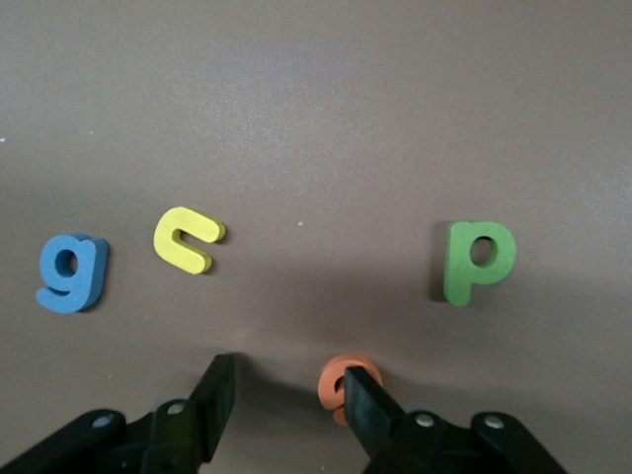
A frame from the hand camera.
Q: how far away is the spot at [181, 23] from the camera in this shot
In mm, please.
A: 152 mm from the camera.
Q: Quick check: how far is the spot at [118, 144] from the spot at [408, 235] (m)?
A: Roughly 0.125 m.
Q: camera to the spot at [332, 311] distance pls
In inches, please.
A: Around 6.1 in.
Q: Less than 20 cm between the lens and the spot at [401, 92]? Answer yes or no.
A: yes
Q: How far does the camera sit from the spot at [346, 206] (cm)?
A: Roughly 15.2 cm from the viewpoint.
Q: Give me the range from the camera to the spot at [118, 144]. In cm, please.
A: About 15.8 cm from the camera.
